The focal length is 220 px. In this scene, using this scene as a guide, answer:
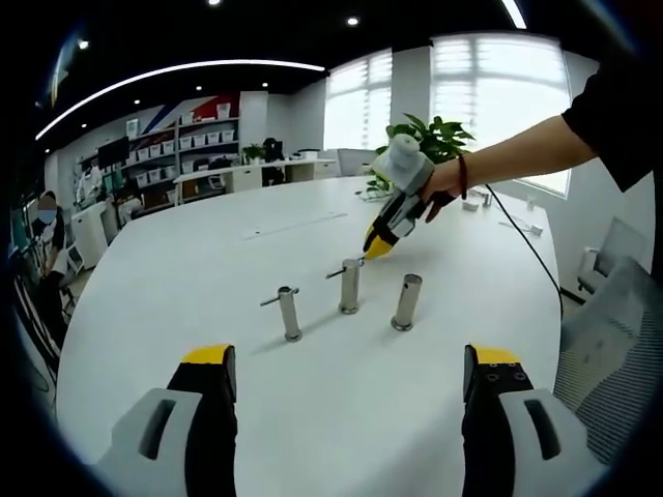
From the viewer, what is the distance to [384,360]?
7.71 inches

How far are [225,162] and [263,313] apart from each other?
147.02 inches

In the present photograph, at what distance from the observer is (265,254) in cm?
38.7

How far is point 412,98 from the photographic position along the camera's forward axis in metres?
2.349

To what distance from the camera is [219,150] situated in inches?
162.00

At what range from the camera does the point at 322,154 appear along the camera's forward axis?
13.966 ft

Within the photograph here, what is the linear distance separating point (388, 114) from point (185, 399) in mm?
3628

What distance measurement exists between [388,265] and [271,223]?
0.329 metres

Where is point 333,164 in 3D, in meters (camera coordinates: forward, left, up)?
(3.418, 0.204, 1.454)

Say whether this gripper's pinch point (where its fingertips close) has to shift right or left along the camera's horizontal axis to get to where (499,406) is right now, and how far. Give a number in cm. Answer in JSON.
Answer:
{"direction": "right", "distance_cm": 5.1}

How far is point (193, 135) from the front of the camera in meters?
3.590

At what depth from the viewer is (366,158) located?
5.830ft

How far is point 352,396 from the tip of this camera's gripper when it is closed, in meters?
0.080

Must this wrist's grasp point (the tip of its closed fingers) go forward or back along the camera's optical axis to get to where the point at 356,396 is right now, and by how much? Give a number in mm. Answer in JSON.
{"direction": "forward", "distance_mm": 45}

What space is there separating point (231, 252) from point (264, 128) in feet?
18.309

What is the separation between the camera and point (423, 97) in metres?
2.219

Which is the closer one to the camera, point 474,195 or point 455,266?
point 455,266

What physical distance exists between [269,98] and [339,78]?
213.8 centimetres

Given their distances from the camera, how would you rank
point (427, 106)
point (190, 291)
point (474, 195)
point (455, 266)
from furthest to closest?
1. point (427, 106)
2. point (474, 195)
3. point (455, 266)
4. point (190, 291)

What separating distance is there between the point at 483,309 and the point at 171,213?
39.23 inches

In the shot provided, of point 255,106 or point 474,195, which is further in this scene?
point 255,106

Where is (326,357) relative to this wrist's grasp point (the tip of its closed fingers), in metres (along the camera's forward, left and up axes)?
(0.083, 0.022, -0.046)

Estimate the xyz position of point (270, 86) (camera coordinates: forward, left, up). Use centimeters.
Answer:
(425.3, 193.8, 430.9)

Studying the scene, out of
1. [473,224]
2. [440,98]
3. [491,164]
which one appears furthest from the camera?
[440,98]

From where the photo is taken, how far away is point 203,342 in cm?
19.3

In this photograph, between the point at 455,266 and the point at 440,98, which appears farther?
the point at 440,98

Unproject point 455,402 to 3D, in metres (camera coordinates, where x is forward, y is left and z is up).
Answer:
(0.145, -0.099, -0.136)
